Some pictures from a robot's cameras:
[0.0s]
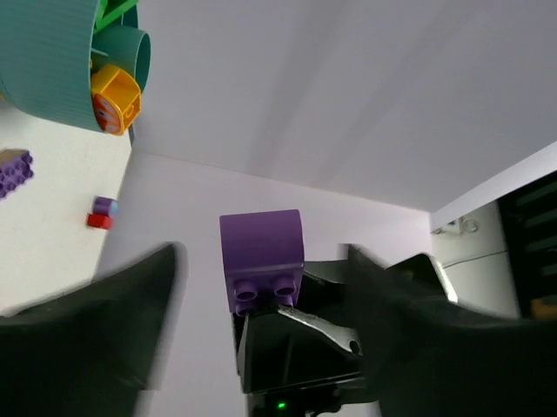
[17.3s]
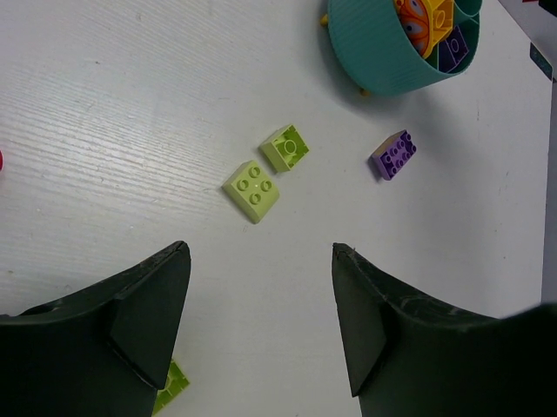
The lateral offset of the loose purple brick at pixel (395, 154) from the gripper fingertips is 0.146 meters right.
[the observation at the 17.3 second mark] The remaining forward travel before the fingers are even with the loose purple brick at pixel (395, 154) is 0.220 meters.
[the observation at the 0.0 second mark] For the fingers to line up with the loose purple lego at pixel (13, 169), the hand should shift 0.247 meters left.
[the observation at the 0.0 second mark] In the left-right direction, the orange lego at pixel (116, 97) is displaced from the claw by 0.133 meters left.
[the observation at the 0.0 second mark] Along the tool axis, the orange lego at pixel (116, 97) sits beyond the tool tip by 0.184 meters.
